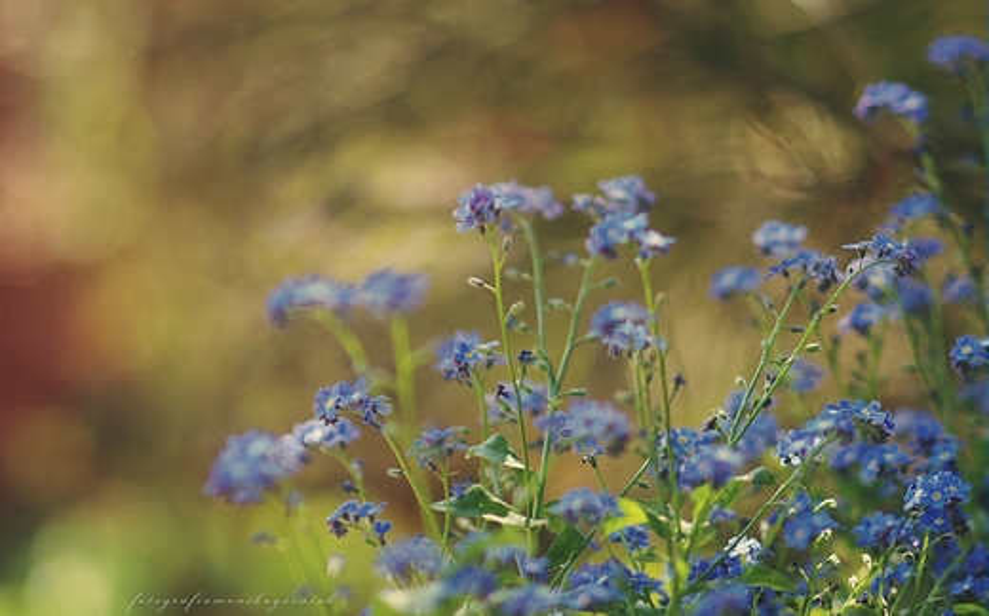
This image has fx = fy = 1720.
- Ignore everything else; how wide is the green leaf at (474, 504)?
- 0.9 cm
- Ignore everything else; how wide is the green stem at (514, 381)?
- 0.2 cm
- Actual length of the flower cluster at (347, 295), please.
- 4.6 cm
- Give an estimate of the distance between the blue wildflower clump at (588, 430) and the flower cluster at (347, 295).
- 8.3 cm
